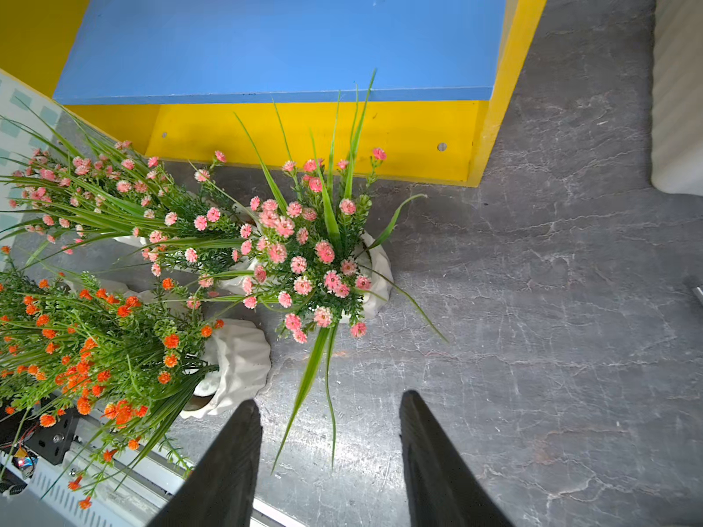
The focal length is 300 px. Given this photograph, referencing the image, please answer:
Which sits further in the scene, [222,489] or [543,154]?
[543,154]

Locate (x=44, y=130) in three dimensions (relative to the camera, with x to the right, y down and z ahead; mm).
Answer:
(-693, -279, 592)

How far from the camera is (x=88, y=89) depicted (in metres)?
0.31

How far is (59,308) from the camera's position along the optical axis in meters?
0.25

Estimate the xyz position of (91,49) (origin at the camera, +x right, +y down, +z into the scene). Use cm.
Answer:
(-31.9, -24.5, 32.5)

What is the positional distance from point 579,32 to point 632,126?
0.12m

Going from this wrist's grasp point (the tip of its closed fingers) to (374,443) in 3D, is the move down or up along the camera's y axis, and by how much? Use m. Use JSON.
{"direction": "down", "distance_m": 0.121}

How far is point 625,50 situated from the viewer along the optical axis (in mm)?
321

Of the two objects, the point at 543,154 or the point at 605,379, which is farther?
the point at 543,154

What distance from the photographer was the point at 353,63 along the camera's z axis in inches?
8.96

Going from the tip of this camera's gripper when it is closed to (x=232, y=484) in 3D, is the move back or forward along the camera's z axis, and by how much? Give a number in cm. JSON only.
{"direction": "back", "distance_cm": 2.0}

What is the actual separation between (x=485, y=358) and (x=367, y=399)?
0.401 feet

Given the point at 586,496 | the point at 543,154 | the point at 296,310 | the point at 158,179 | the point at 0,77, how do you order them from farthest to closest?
1. the point at 0,77
2. the point at 543,154
3. the point at 586,496
4. the point at 158,179
5. the point at 296,310

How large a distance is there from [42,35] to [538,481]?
2.232ft

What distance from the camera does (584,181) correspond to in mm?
308

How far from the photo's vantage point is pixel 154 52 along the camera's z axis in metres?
0.29

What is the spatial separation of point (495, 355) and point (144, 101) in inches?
16.99

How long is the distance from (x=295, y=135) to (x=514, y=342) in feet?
1.10

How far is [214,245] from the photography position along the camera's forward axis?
0.743 ft

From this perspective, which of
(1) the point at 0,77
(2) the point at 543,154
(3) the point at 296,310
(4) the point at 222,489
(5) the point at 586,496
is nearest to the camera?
(4) the point at 222,489

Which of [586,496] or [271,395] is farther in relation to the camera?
[271,395]

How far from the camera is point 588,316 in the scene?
0.29 metres

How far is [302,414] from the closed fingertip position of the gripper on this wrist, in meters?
0.26

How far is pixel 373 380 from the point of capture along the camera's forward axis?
31.8 centimetres

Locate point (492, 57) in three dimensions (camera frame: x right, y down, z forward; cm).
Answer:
(9.1, -12.6, 20.0)

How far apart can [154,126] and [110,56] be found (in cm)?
15.3

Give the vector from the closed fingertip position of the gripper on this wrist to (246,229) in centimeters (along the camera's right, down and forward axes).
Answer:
(-6.9, -7.2, 11.4)
